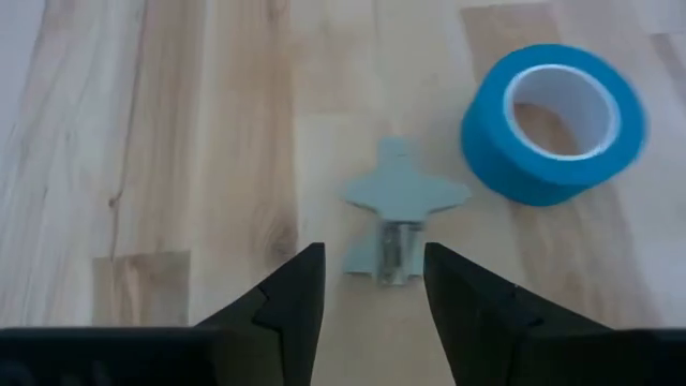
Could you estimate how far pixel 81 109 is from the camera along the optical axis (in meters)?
0.164

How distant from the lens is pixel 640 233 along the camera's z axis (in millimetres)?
141

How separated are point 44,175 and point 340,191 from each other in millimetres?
132

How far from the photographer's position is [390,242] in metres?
0.130

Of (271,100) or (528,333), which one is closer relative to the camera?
(528,333)

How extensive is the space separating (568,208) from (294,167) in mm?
118

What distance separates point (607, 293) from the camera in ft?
0.439

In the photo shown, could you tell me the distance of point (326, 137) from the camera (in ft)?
0.515

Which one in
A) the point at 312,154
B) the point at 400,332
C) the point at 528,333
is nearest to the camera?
the point at 528,333

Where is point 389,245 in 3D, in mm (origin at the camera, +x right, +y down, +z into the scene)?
(17, 18, 130)

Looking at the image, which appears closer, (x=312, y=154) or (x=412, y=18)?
(x=312, y=154)

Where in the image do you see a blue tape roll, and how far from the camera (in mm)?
[552, 122], 156 mm

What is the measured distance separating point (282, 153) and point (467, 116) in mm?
82

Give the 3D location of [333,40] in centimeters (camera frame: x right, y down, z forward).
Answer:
(-0.6, -7.9, 17.5)

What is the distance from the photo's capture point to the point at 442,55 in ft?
0.561

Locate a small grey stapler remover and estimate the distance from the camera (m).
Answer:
[393,214], 0.101 m

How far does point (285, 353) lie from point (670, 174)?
179 millimetres

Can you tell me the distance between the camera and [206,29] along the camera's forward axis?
7.02 inches

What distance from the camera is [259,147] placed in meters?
0.156
